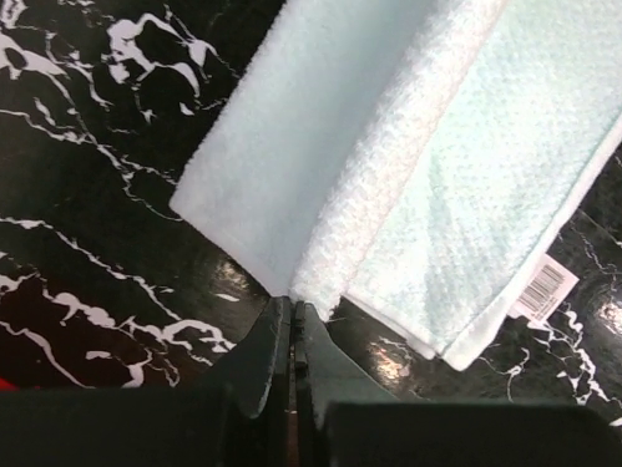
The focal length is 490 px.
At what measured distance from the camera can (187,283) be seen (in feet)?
0.733

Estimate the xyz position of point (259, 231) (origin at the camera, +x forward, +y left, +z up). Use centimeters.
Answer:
(19.6, 2.1, 0.1)

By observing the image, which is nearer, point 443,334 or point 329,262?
point 329,262

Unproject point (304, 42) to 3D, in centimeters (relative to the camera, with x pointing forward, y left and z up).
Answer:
(19.7, 0.3, 7.6)

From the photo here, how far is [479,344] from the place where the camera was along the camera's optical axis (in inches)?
8.94

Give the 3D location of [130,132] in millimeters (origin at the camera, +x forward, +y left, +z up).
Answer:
(207, 77, 43)

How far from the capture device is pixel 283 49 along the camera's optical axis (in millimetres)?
198

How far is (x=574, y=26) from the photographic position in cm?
21.0

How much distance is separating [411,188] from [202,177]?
0.091 metres

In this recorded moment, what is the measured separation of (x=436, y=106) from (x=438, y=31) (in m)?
0.023

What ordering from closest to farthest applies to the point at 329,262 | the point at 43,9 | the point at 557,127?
the point at 329,262, the point at 43,9, the point at 557,127

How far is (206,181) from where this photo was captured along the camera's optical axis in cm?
20.5

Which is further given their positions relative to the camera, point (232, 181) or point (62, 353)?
point (62, 353)

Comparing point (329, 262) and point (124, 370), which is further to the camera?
point (124, 370)

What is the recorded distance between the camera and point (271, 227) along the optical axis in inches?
7.64

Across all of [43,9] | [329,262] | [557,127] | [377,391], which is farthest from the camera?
[557,127]

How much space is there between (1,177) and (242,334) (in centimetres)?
12.7

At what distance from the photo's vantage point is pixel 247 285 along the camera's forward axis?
0.743ft

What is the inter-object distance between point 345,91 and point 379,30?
0.086 feet

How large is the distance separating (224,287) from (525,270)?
13.9cm

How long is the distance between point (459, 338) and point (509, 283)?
0.034 m

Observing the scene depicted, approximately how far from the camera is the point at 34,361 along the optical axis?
226mm

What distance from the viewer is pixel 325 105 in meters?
0.195
